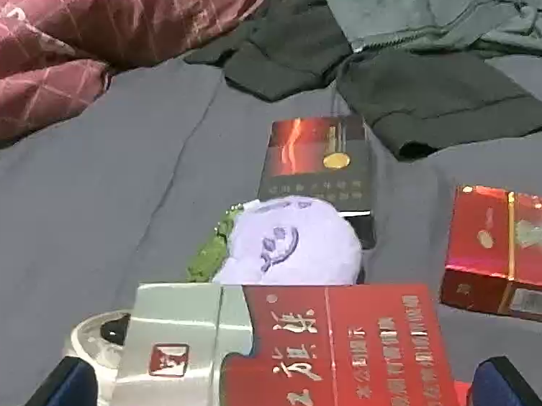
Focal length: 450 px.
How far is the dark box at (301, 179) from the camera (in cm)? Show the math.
True size ≈ 5.4 cm
Opposite edges: (260, 179), (372, 181)
Size in the image = √((372 - 260)² + (181 - 179)²) = 112 px
Depth = focal length × true size / size in the image = 450 × 5.4 / 112 = 21.7 cm
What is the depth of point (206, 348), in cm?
10.8
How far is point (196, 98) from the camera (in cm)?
35.0
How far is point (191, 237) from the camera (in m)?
0.23
